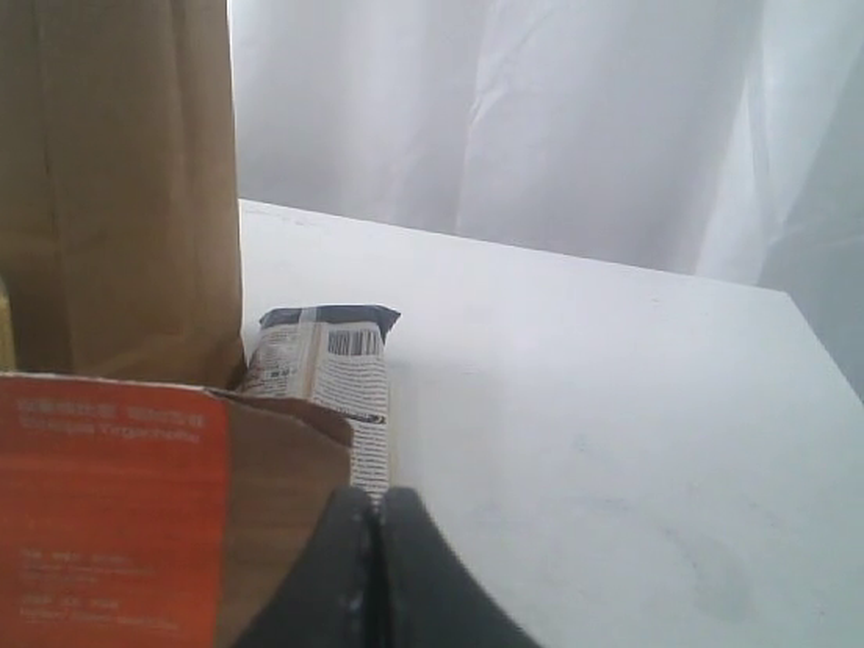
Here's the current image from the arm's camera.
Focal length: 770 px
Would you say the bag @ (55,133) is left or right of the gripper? left
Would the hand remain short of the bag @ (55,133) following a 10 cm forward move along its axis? yes
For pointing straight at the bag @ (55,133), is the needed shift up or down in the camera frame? up
